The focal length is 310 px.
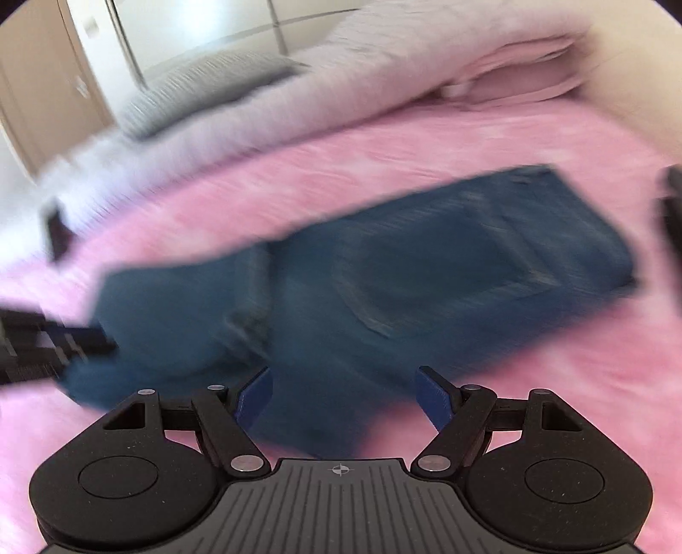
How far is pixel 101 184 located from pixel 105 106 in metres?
1.555

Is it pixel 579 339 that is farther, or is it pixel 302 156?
pixel 302 156

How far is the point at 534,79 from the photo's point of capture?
1.663ft

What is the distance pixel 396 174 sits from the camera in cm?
41.7

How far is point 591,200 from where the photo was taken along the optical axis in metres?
0.316

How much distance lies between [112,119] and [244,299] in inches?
79.29

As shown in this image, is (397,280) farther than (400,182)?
No

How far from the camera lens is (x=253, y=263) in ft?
1.153

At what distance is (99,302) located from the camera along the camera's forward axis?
1.239 feet

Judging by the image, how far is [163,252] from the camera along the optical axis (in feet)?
1.388

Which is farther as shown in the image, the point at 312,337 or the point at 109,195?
the point at 109,195

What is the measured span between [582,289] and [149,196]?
27.65 inches

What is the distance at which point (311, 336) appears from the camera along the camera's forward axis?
0.272m

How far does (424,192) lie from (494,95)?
0.457 metres

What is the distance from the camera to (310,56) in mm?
645

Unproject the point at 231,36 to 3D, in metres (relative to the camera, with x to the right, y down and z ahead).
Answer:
(-0.566, -1.499, 1.326)

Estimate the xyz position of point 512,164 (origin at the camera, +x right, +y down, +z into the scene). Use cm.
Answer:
(27.0, -19.6, 39.1)

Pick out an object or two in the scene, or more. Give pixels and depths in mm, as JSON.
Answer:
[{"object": "jeans", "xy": [383, 272], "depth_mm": 296}]
